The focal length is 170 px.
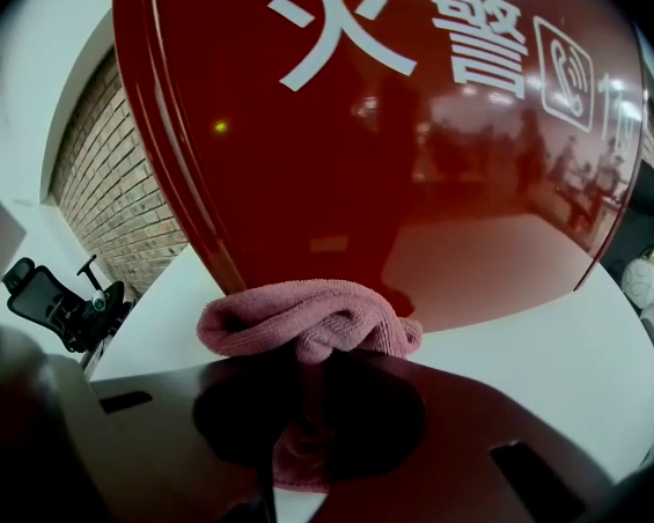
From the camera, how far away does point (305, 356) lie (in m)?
0.09

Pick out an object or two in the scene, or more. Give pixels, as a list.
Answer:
- pink cloth [310, 322]

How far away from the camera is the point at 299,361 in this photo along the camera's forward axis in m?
0.09

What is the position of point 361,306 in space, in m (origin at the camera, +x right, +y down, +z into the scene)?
(0.017, 0.022, 0.085)

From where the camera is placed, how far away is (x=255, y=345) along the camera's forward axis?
0.08 meters

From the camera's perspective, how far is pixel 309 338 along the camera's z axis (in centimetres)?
8.5

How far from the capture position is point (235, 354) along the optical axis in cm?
7.6

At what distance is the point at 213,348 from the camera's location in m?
0.07

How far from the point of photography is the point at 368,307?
86 mm

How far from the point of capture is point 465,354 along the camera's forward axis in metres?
0.14
